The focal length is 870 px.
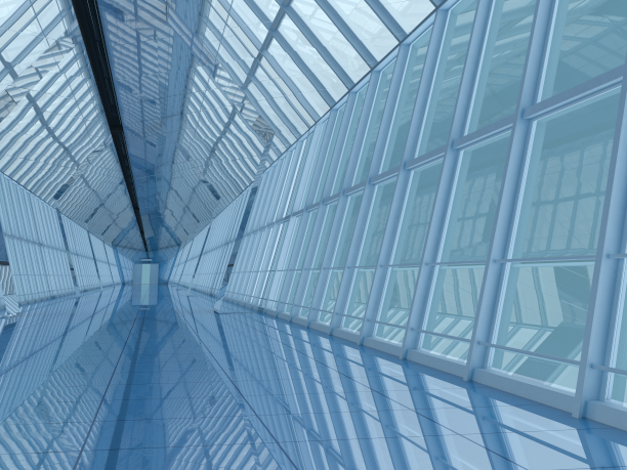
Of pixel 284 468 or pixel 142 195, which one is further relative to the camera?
pixel 142 195

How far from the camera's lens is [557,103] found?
23.8 feet

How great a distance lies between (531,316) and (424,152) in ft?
20.5

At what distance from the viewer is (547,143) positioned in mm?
32548

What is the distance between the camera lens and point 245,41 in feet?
38.7

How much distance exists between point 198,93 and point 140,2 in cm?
586

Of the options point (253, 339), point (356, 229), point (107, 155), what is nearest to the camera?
point (253, 339)

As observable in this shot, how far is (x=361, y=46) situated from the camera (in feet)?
45.0

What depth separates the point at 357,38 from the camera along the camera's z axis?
13.0 metres

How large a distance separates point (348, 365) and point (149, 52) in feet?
15.9

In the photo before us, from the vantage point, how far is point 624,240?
5.89 meters

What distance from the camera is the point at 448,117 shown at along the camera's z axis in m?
29.8

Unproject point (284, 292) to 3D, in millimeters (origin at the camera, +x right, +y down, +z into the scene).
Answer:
(-624, 1140, 19645)

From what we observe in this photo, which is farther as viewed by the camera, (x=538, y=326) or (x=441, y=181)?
(x=538, y=326)

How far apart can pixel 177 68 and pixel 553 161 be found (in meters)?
22.6

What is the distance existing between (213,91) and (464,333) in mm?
14504

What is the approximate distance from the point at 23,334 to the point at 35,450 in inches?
401

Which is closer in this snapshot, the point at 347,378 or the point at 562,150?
the point at 347,378

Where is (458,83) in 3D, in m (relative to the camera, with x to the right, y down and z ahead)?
(5.23, -5.30, 31.06)

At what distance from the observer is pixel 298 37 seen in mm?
12184

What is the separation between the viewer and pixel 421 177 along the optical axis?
2765cm

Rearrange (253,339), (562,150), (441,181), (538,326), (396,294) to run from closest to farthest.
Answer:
1. (441,181)
2. (253,339)
3. (396,294)
4. (538,326)
5. (562,150)

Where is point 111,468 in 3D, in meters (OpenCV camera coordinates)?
(-0.94, 1.03, 4.50)
